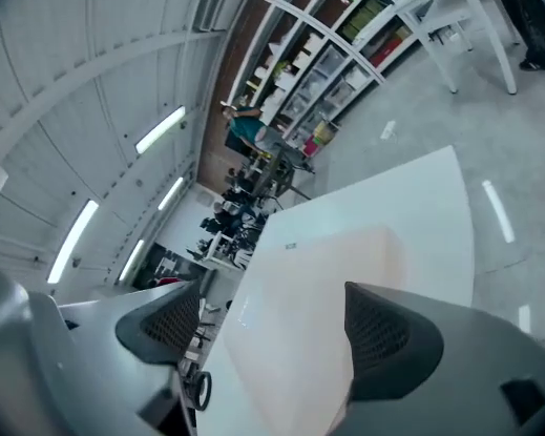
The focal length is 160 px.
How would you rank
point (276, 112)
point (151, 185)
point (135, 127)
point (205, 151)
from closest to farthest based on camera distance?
point (135, 127) → point (276, 112) → point (151, 185) → point (205, 151)

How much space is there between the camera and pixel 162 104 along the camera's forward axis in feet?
6.982

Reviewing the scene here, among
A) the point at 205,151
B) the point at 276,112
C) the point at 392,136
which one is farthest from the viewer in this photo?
the point at 205,151

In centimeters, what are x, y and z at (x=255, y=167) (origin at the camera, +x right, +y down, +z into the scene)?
(-43.2, -129.8, 393.8)

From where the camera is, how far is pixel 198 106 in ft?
11.079

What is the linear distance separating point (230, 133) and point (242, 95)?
3.146ft

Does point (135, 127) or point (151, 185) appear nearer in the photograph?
point (135, 127)

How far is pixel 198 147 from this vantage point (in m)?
4.578

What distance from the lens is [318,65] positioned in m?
1.722

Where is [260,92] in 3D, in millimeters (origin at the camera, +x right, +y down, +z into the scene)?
(-203, -2272, 2400)

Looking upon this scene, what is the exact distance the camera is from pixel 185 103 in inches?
108.66

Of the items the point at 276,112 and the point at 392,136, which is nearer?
the point at 392,136

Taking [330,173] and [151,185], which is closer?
[330,173]

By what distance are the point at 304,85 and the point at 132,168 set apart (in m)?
3.443

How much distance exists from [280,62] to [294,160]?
1.683 meters

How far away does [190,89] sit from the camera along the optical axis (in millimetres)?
2571

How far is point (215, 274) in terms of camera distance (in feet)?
17.993

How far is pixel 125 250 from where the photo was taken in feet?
11.063

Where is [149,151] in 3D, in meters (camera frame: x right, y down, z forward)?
(-2.556, -1.343, 2.625)

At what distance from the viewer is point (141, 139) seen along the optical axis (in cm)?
177.8

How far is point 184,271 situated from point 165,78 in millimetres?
5570

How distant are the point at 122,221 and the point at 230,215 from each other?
2.584 metres

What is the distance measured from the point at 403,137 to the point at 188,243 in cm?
592.8
